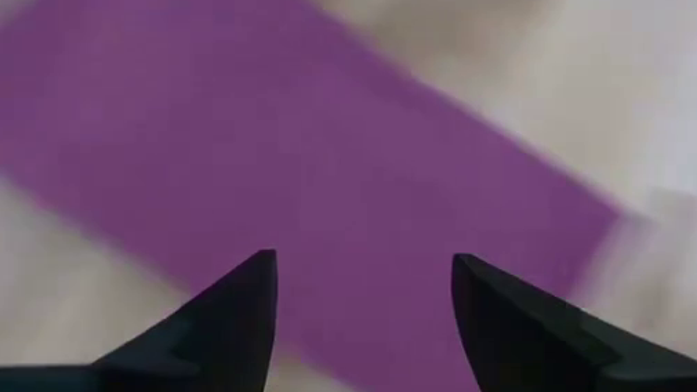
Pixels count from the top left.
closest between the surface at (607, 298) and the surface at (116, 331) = The surface at (116, 331).
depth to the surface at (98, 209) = 163 mm.
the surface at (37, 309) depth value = 154 mm.
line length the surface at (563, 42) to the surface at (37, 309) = 254 mm.
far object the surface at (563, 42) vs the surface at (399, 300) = The surface at (563, 42).
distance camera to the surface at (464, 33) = 208 mm.
